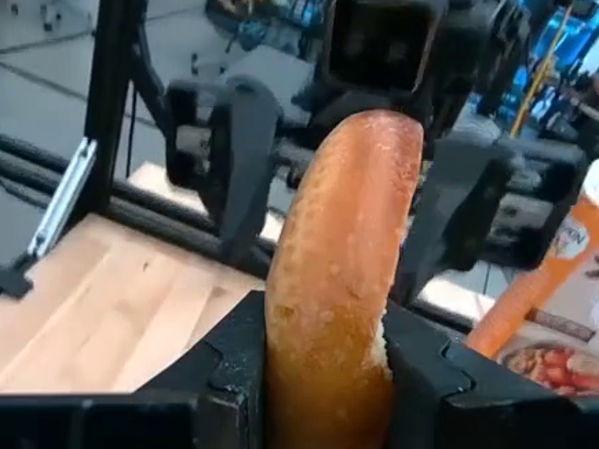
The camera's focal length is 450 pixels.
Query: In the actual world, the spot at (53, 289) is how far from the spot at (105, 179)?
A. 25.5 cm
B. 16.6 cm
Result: B
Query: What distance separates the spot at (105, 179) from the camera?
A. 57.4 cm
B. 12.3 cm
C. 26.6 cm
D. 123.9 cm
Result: A
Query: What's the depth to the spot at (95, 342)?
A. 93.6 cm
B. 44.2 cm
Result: B
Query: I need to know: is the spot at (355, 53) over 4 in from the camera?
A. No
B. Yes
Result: B
